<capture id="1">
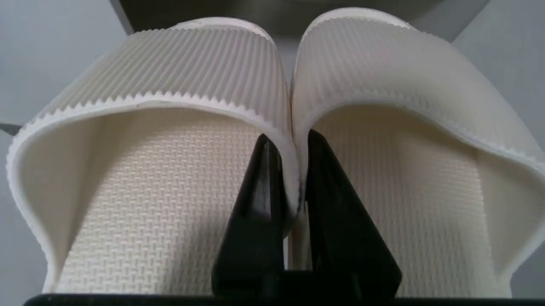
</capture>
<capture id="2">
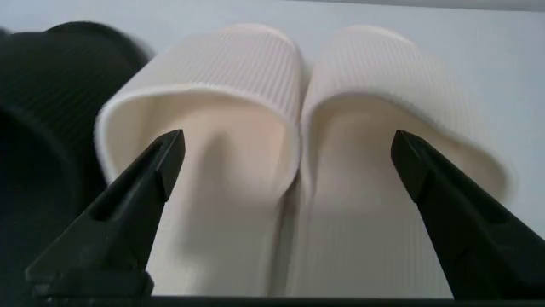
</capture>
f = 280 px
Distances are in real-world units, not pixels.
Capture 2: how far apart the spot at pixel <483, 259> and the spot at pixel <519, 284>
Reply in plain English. Approximately 11 mm.
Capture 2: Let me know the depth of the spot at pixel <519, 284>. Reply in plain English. Close to 62 mm.
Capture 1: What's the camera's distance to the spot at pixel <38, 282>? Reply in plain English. About 353 mm.
